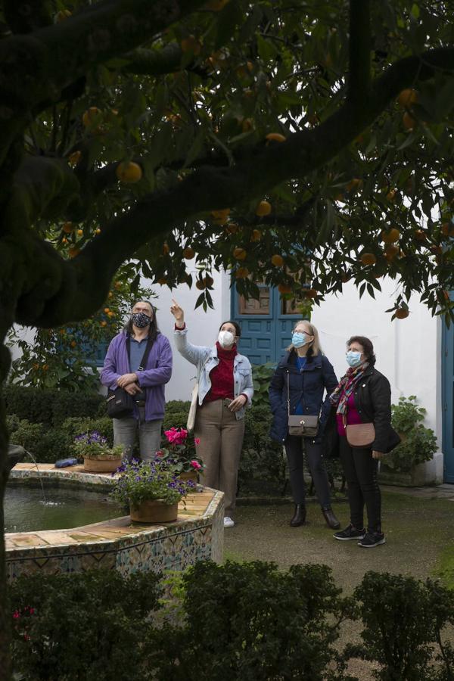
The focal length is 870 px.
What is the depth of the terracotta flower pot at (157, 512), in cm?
557.0
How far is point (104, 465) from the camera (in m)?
7.727
